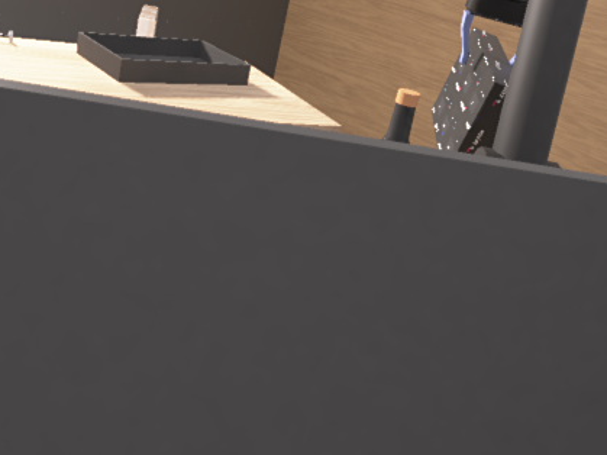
Operator: If I'm looking through this camera, how far away is the box at (472, 96)?
A) 0.58 m
B) 0.13 m
C) 1.24 m
D) 0.27 m
Robot: C)
Operator: Depth comparison between the tray at (161, 52) and the surface at (472, 432): which is farther?
A) the tray at (161, 52)
B) the surface at (472, 432)
Robot: A)
Operator: how far between the surface at (472, 432) and the box at (472, 96)
A) 0.74 m
B) 1.37 m
C) 0.40 m
Robot: A)
Operator: Which lies at a shorter distance from the camera: the surface at (236, 63) or the surface at (441, 123)?
A) the surface at (441, 123)
B) the surface at (236, 63)
Robot: B)
Operator: Please compare the surface at (84, 57) and the surface at (481, 113) and say which is nearer to the camera.
A) the surface at (84, 57)
B) the surface at (481, 113)
Robot: A)
Operator: If you stretched a string from the surface at (132, 51) straight to the tray at (161, 52), how long would it be?
A) 0.05 m
B) 0.03 m
Robot: A)
Operator: camera to the surface at (396, 132) distance pls
A) 0.98 m
B) 1.93 m
Robot: A)
Operator: How far back from the lens is the surface at (132, 51)?
A) 1.00 m
B) 2.04 m
C) 4.17 m
D) 0.49 m
Robot: A)
